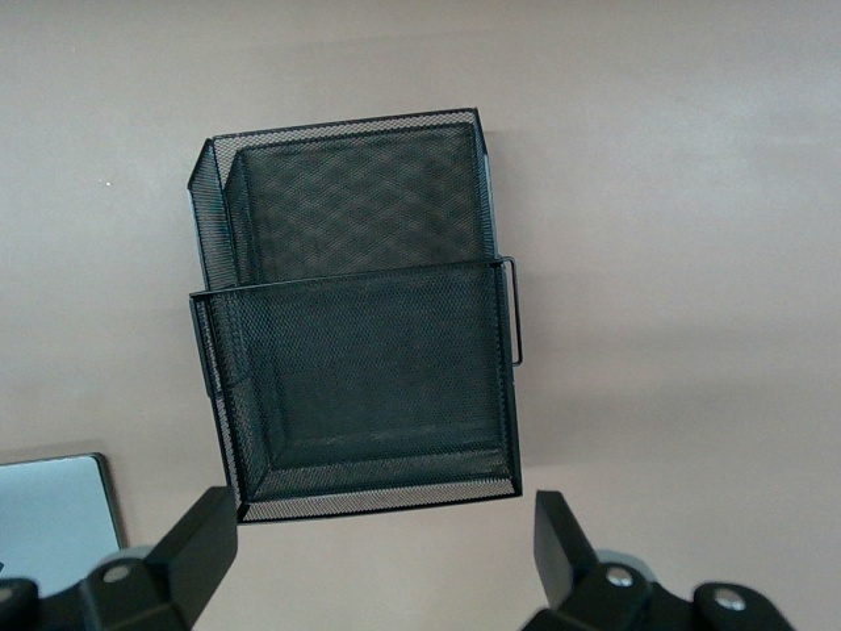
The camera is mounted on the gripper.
The camera sees the basket at a depth of 55 centimetres.
The width across the basket works out to 25 centimetres.
Based on the photo, the length of the basket is estimated at 38 centimetres.
